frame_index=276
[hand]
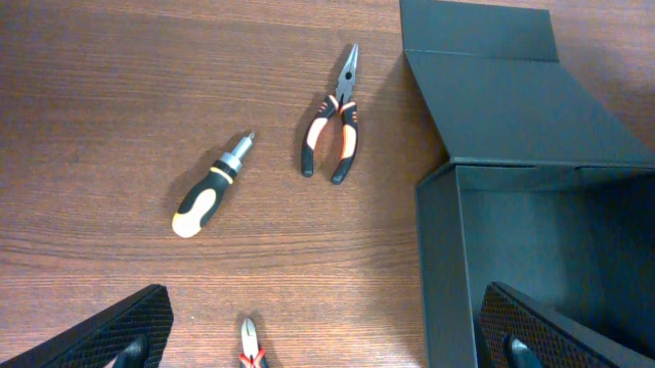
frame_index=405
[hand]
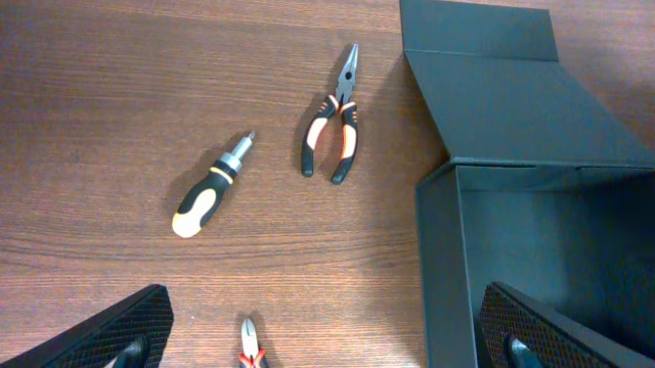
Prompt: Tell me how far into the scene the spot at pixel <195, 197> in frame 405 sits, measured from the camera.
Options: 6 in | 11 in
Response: 11 in

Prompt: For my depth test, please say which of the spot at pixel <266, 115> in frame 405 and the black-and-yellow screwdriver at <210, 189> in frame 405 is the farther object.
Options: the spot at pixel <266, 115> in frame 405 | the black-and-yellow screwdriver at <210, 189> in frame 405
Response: the spot at pixel <266, 115> in frame 405

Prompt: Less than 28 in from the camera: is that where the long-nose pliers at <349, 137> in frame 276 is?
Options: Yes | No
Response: Yes

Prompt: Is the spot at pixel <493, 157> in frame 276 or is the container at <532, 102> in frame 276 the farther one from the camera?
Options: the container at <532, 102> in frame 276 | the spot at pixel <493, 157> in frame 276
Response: the container at <532, 102> in frame 276

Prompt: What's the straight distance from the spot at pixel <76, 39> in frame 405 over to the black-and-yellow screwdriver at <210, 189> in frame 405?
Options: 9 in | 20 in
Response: 9 in

